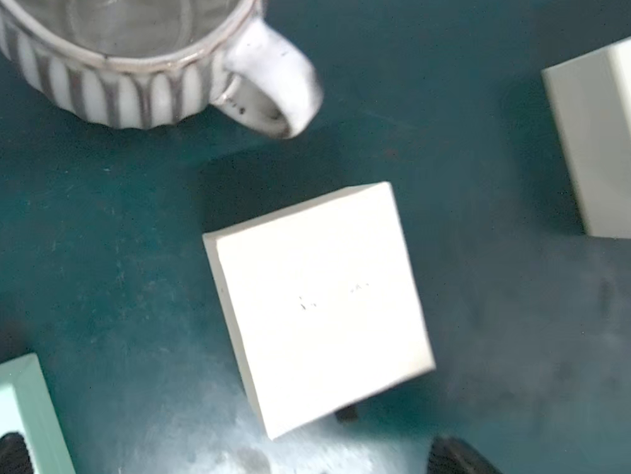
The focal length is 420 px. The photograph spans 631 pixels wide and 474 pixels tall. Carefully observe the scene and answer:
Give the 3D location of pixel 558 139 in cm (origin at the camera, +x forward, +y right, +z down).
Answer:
(26.0, 12.8, -5.0)

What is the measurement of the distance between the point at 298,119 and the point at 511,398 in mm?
197

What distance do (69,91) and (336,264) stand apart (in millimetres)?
114

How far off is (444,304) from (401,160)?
0.07m

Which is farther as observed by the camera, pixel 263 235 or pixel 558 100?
pixel 558 100

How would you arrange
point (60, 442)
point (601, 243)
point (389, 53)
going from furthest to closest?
point (601, 243), point (389, 53), point (60, 442)

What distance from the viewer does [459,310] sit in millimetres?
241

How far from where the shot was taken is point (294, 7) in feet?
0.66

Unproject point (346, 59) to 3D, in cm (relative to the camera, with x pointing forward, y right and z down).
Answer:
(21.2, 1.3, -8.2)

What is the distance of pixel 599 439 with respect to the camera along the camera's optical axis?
0.28 m

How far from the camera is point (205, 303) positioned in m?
0.19

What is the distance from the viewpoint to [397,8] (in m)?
0.22

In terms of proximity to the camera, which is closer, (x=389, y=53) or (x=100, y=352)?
(x=100, y=352)

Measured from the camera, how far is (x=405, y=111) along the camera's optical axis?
0.23 meters

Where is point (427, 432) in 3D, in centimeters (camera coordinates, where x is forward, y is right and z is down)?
(23.8, 5.5, 9.5)

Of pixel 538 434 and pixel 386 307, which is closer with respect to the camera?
pixel 386 307

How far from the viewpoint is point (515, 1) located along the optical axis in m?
0.25

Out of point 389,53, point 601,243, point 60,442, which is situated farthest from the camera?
point 601,243

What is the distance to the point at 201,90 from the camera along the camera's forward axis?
5.09 inches

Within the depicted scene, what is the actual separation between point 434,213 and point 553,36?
0.11 m

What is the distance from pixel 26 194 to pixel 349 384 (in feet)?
0.51

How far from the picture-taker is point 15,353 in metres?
0.16

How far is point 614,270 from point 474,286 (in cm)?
9.0
